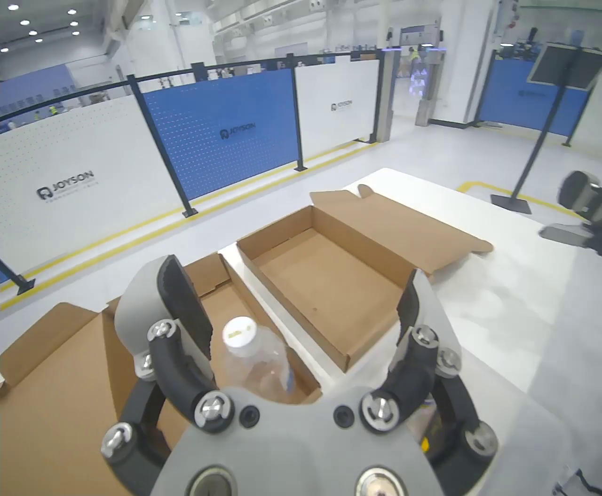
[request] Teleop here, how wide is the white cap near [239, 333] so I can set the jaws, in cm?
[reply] 2.8 cm.
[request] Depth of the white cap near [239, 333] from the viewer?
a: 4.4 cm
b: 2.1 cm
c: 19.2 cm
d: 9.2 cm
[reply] c: 19.2 cm
